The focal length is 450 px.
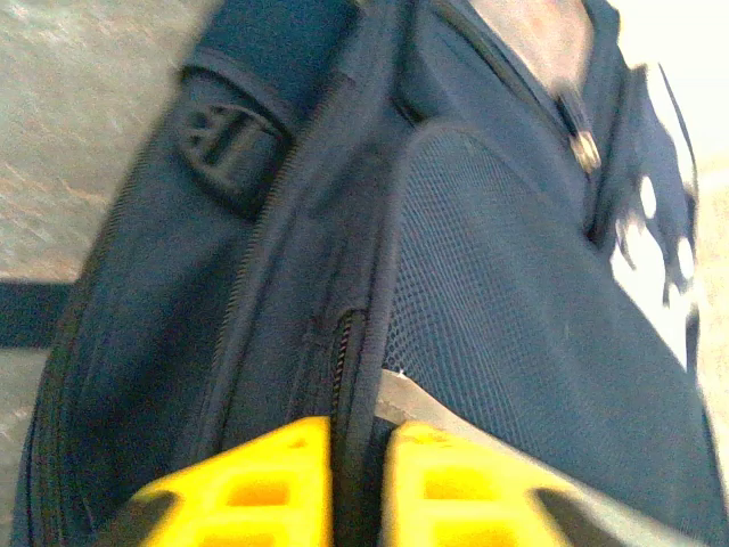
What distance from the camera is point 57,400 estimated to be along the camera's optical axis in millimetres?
134

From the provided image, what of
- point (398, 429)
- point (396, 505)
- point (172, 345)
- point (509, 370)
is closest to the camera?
point (396, 505)

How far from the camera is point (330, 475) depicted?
78 mm

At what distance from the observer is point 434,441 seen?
7.8cm

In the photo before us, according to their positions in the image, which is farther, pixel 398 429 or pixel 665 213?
pixel 665 213

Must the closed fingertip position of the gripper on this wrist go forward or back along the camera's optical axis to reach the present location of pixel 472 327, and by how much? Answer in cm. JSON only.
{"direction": "forward", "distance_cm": 2.6}

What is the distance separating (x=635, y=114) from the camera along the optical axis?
10.22 inches

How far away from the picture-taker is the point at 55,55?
17.8 centimetres

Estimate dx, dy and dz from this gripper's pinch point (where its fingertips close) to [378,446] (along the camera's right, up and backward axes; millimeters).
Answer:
(2, 3, 11)

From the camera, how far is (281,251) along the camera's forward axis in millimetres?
125

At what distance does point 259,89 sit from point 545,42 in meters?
0.15

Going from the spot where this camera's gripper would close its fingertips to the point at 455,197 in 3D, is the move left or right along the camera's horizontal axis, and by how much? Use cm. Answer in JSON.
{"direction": "right", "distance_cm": 2.7}

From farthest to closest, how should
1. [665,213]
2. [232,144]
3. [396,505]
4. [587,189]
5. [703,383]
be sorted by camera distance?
1. [703,383]
2. [665,213]
3. [587,189]
4. [232,144]
5. [396,505]

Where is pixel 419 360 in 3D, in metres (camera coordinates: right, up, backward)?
(0.014, -0.020, -0.102)

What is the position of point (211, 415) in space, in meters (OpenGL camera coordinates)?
(-0.035, -0.033, -0.106)

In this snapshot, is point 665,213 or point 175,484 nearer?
point 175,484

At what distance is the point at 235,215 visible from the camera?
0.18 metres

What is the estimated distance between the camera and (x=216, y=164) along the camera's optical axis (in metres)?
0.17

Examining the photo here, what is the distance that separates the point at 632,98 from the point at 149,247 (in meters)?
0.28

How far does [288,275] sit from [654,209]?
0.24 m

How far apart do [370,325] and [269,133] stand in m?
0.12

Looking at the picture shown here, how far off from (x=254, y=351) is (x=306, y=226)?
0.04m

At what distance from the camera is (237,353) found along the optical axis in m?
0.11

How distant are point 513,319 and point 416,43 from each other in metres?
0.11

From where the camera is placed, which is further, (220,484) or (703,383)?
(703,383)

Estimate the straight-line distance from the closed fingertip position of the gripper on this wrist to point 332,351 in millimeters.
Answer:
20

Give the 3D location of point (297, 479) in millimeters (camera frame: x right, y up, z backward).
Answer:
(-9, -31, -67)
